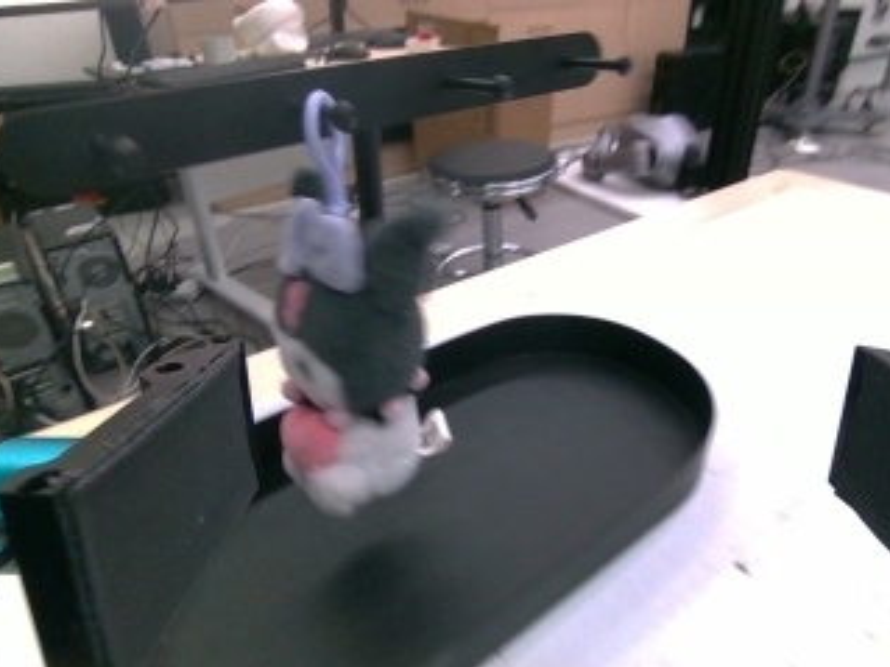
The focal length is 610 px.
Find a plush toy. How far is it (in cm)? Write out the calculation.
Position in the image: (358, 439)
Edges: (277, 341), (422, 338)
Apparent size = √((422 - 277)² + (341 - 338)²) = 145 px
Physical size ≈ 5.1 cm
Depth = focal length · physical size / apparent size = 610 · 5.1 / 145 = 21.5 cm
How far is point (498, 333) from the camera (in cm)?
38.2
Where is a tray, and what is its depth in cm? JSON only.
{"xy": [403, 587], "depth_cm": 25.8}
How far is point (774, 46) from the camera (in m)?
1.332
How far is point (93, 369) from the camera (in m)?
1.476
